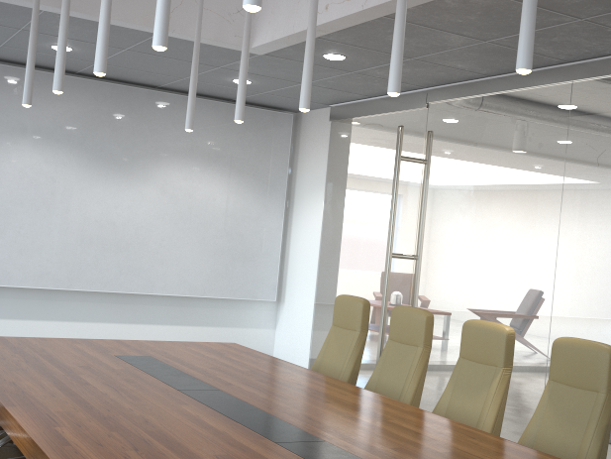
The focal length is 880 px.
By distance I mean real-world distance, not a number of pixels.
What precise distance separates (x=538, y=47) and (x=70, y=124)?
556 cm

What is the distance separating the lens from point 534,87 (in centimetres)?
782

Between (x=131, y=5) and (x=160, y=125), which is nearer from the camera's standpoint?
(x=131, y=5)

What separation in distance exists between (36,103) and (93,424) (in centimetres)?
680

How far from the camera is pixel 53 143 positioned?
1007 centimetres

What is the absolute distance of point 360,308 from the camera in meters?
6.74

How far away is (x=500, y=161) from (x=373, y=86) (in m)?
1.87

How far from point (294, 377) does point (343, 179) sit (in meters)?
5.01

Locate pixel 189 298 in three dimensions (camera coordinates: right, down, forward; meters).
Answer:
(-1.47, 0.88, 11.17)

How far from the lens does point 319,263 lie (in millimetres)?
10866

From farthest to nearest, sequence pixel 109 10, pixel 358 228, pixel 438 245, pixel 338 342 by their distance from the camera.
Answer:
pixel 358 228 → pixel 438 245 → pixel 338 342 → pixel 109 10

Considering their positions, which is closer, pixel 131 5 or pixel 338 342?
pixel 338 342

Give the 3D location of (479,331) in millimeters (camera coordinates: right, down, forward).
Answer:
(1092, 639, 5504)

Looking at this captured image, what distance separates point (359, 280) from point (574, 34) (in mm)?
4291

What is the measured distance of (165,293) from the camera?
10.8 meters

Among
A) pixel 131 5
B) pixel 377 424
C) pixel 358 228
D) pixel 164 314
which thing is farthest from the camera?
pixel 164 314

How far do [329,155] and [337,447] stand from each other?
721cm

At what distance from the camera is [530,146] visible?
7.80 metres

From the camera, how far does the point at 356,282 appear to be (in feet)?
33.1

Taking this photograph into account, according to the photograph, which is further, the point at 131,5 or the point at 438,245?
the point at 438,245

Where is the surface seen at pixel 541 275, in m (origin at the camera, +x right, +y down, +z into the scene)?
(2.02, 0.39, 7.55)

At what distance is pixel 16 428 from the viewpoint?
385 cm

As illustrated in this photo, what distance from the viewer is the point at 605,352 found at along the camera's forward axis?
4647 mm
